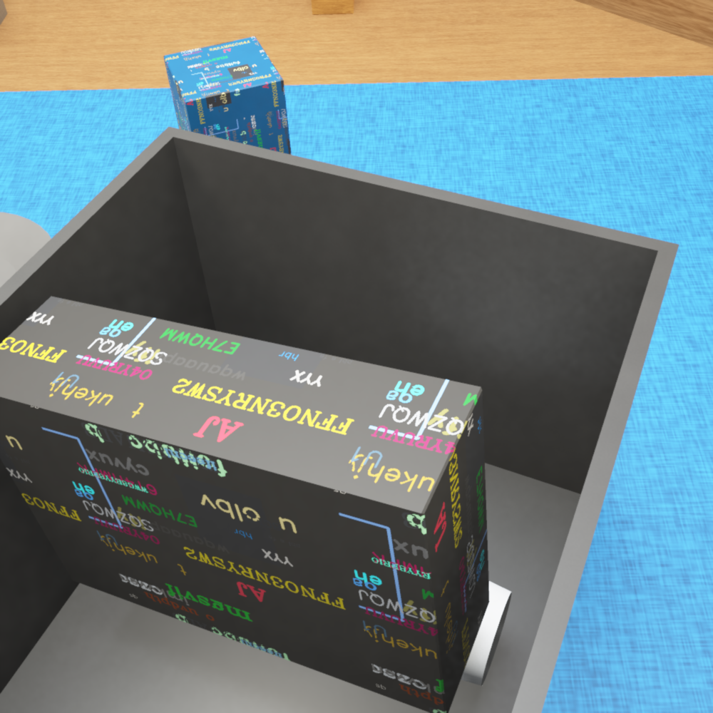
Which one is closer to the lens, the point at (x=89, y=520) or the box at (x=257, y=490), in this image?
the box at (x=257, y=490)

Can you estimate how far the box at (x=257, y=490) is from the point at (x=89, y=520)?
12.9 cm

Find out if the point at (x=488, y=676) is farther than 30 cm from the camera
yes

What's the camera depth reading for the point at (x=262, y=338)?
61.2 cm

what is distance of the point at (x=221, y=57) to the camera
60.9 cm

